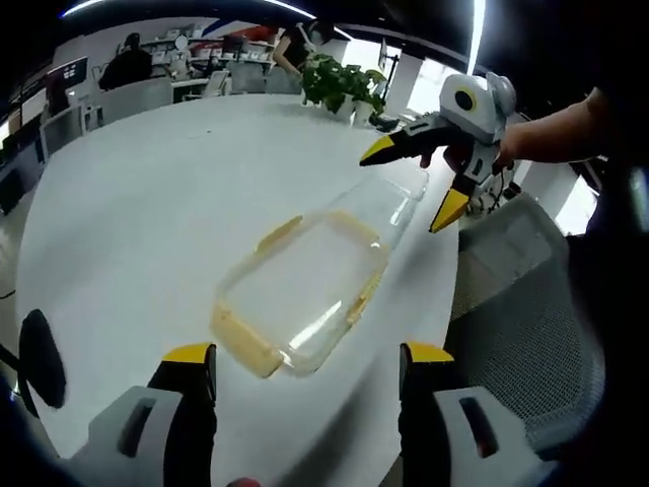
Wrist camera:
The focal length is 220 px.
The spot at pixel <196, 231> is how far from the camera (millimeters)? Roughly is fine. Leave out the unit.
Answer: 206
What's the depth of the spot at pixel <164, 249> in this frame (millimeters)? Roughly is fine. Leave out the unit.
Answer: 180
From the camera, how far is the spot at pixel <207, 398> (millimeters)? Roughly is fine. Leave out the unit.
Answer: 64
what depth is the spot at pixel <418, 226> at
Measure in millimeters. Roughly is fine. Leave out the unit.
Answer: 315
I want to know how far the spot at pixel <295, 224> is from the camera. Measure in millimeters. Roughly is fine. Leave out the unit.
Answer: 220
